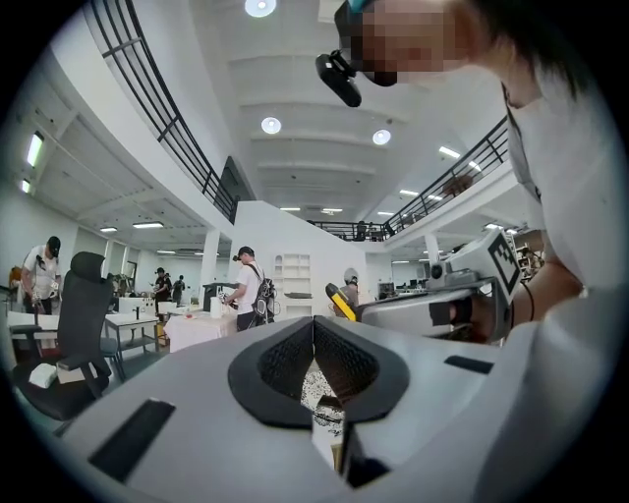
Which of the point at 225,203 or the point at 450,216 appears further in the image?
the point at 225,203

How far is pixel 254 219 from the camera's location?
396.5 centimetres

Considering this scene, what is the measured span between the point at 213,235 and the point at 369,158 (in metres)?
5.547

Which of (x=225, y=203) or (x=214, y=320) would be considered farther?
(x=225, y=203)

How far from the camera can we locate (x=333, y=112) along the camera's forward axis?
10.877ft

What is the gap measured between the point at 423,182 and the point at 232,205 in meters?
7.677

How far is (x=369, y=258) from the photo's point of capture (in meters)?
6.249

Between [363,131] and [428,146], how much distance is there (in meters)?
2.447

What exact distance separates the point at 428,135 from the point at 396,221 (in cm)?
335.8

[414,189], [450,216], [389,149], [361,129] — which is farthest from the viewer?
[414,189]

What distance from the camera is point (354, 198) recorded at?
22.648ft

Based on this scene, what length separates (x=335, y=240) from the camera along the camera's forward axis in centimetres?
407.4

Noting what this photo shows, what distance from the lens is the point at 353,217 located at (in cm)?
826.6

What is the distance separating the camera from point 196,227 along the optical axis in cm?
323.2

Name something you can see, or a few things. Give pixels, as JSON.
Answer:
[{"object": "knife", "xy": [340, 301]}]

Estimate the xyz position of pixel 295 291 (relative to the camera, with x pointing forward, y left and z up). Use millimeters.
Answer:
(3493, 438, -1028)

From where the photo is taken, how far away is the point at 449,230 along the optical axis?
3729 mm

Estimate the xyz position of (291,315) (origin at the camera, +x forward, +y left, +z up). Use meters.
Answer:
(3.305, 0.520, -1.586)
